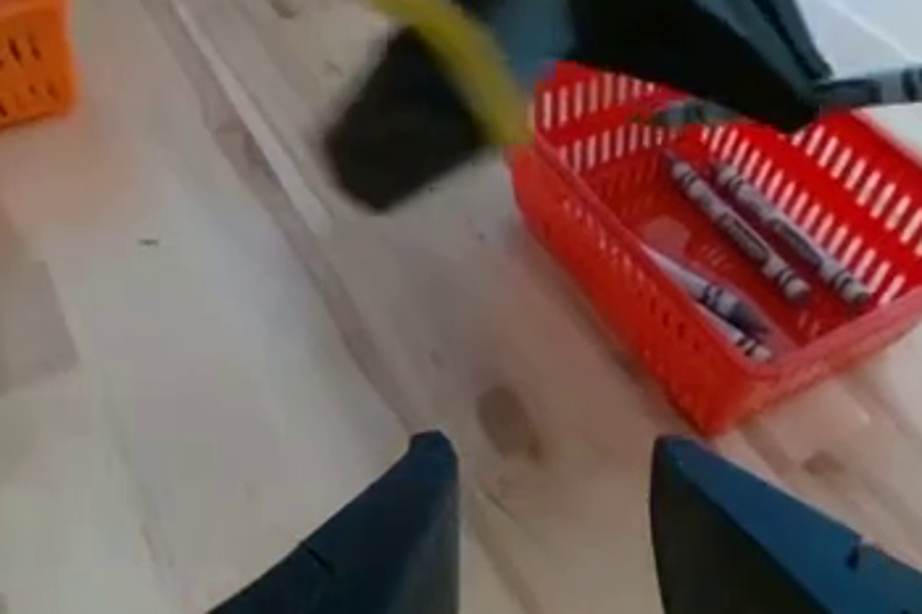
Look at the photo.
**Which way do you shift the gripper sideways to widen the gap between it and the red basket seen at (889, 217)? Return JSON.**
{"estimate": "left"}

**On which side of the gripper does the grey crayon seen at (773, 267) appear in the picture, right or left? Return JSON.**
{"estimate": "right"}

